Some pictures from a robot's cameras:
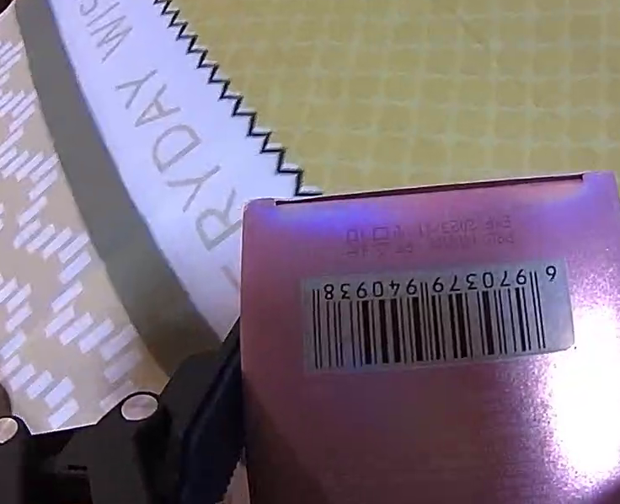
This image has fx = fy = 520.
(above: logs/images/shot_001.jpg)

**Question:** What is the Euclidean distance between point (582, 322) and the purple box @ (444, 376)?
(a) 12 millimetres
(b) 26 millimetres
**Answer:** (b) 26 millimetres

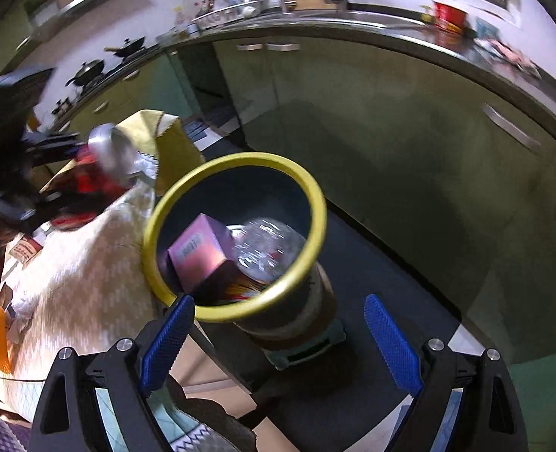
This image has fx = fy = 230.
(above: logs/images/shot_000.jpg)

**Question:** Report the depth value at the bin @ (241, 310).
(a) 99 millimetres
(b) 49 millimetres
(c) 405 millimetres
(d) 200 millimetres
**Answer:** (d) 200 millimetres

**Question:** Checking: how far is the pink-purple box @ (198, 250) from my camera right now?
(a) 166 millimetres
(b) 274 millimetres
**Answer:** (b) 274 millimetres

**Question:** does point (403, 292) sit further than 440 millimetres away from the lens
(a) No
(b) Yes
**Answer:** (b) Yes

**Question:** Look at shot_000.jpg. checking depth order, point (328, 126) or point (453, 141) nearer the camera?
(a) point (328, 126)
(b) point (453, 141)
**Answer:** (b) point (453, 141)

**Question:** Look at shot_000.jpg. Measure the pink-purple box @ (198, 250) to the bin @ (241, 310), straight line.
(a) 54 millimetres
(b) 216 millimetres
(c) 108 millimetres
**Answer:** (c) 108 millimetres

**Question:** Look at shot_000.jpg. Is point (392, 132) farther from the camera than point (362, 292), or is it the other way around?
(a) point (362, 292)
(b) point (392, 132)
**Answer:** (a) point (362, 292)

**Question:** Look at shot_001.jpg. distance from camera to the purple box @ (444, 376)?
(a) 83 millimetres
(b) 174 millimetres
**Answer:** (a) 83 millimetres

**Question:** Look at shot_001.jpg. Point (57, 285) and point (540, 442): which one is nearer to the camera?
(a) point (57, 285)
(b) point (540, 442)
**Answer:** (b) point (540, 442)

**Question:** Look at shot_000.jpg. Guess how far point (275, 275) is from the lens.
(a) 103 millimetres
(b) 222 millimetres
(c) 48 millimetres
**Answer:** (b) 222 millimetres

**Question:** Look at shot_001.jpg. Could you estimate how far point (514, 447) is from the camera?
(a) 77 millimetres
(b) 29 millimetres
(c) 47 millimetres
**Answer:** (a) 77 millimetres

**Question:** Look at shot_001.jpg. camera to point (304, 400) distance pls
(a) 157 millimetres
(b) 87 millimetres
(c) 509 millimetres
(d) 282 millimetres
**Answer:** (b) 87 millimetres

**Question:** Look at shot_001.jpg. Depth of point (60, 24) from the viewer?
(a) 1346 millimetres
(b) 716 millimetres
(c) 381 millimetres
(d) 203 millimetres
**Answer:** (d) 203 millimetres

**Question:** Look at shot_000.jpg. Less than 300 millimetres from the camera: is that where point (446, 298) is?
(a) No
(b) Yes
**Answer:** (a) No

